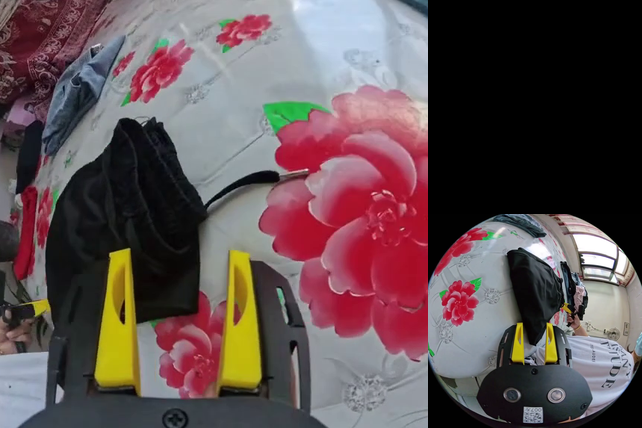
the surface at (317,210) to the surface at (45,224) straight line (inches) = 26.5
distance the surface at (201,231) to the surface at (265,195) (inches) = 2.8
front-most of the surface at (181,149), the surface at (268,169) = surface at (268,169)
